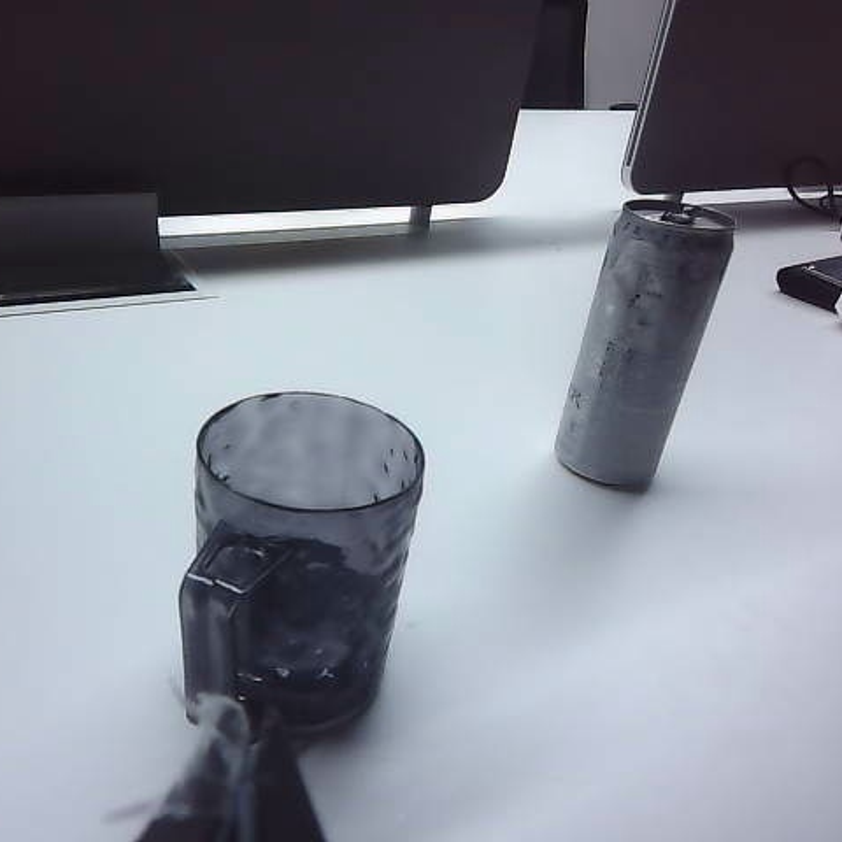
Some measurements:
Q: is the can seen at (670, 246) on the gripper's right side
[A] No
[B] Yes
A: B
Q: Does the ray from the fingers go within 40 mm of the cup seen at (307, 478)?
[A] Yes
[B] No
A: B
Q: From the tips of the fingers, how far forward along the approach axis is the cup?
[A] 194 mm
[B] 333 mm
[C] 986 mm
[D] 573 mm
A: A
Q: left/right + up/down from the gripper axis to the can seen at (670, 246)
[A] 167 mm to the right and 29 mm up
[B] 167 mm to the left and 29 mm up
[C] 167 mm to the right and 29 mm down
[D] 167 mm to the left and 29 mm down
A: C
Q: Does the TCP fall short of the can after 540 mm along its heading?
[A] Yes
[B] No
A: B
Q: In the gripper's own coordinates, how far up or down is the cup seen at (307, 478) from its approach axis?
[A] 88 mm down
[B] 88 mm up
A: A
